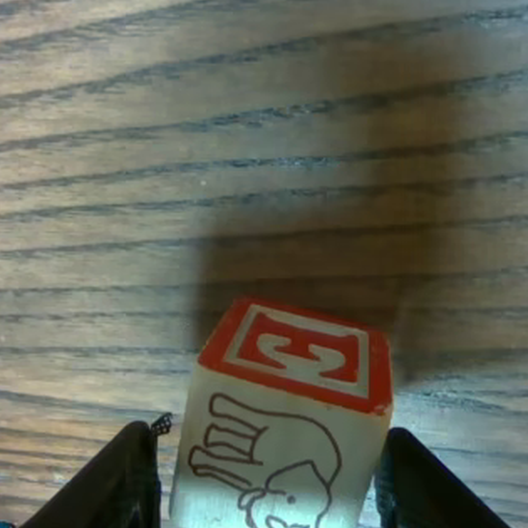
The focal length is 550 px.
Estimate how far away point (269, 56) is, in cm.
9.2
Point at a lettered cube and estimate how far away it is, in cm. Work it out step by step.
Pixel: (289, 403)
Endpoints: (187, 404), (377, 458)
Span in the image = √((377 - 187)² + (458 - 404)²) = 198 px
True span ≈ 2.9 cm
Distance from the camera = focal length · true span / span in the image = 550 · 2.9 / 198 = 8.1 cm
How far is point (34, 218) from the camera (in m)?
0.109
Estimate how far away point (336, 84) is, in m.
0.091
